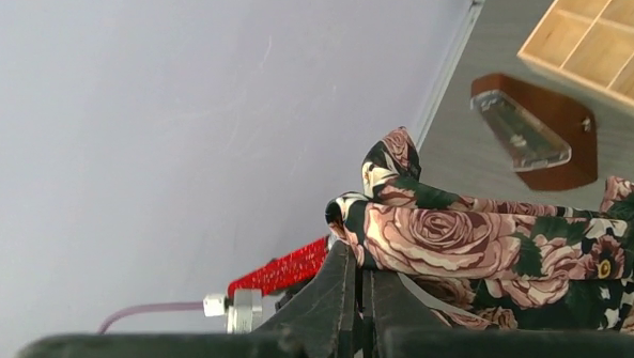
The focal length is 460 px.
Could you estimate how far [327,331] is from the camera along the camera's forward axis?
7.6cm

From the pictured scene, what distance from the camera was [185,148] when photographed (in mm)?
694

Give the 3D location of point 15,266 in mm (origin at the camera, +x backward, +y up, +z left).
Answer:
(-628, -113, 382)

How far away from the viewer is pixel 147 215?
69.2 centimetres

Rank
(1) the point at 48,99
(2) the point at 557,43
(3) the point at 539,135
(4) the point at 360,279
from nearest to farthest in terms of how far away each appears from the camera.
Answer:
(4) the point at 360,279 → (3) the point at 539,135 → (1) the point at 48,99 → (2) the point at 557,43

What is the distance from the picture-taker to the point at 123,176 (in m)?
0.664

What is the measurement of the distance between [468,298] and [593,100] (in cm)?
58.2

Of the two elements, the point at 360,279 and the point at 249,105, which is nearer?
the point at 360,279

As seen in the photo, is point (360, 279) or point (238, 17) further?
point (238, 17)

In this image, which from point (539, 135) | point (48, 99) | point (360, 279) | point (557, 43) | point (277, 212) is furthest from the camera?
point (277, 212)

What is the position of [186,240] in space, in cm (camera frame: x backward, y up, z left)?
(-73.3, -9.6, 19.8)

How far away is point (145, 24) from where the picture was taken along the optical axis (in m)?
0.627

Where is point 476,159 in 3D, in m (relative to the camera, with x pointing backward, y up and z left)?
(-0.712, 0.031, -0.253)

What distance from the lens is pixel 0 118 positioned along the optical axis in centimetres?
58.1

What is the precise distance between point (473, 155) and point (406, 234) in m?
0.646

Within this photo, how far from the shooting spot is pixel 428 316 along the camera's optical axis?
8.3 cm

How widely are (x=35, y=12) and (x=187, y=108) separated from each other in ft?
0.650

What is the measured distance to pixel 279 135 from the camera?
2.511 ft

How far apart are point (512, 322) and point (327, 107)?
0.693 m

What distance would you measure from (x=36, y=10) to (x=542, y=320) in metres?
0.631

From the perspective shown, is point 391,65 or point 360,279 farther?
point 391,65

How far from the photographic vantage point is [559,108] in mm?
531

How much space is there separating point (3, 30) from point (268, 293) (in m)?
0.428
